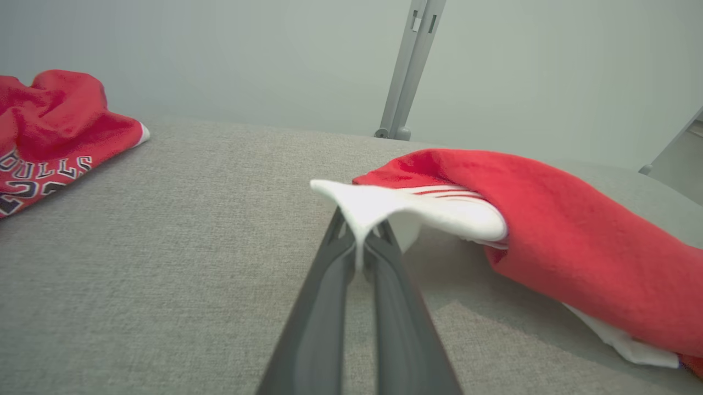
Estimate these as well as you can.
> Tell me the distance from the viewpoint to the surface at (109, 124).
about 0.218 m
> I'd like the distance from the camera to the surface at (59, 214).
about 0.166 m
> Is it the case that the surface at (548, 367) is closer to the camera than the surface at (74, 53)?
yes
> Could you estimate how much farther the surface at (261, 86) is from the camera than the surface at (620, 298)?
about 0.445 m
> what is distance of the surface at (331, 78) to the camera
about 0.590 m
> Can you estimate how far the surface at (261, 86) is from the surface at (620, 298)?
about 0.624 m
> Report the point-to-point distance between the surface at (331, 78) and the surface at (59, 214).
about 0.519 m
